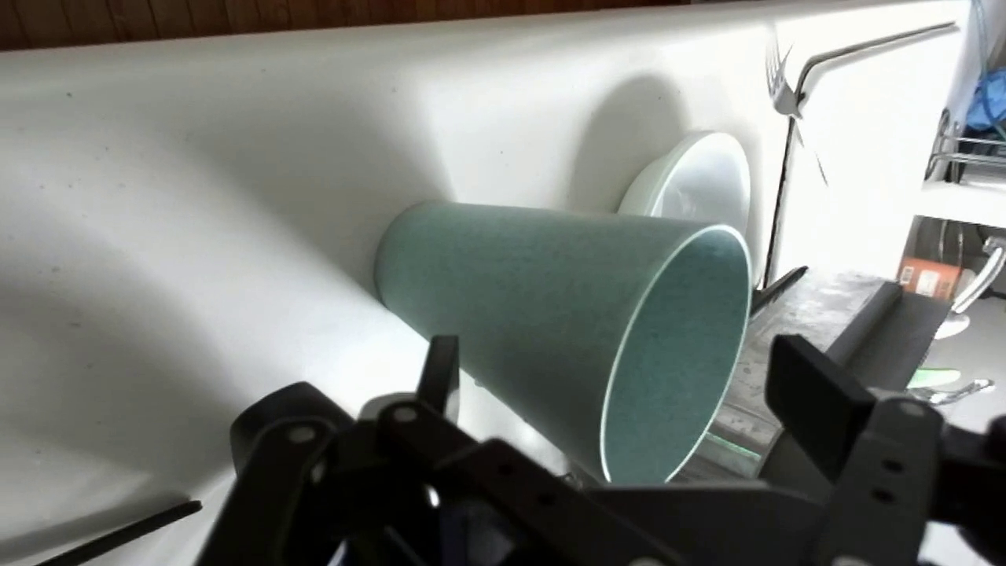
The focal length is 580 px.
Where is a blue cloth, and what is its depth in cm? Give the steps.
Pixel: (979, 120)
Endpoints: (985, 76), (985, 130)
Size in pixels = 130 - 76 = 54 px
Real size ≈ 10.5 cm
Depth = focal length × real size / size in pixels = 580 × 10.5 / 54 = 112.8 cm
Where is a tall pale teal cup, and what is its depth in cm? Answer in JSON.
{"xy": [592, 303], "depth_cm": 14.8}
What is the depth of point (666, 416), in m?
0.21
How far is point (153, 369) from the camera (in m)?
0.19
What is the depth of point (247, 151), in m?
0.19
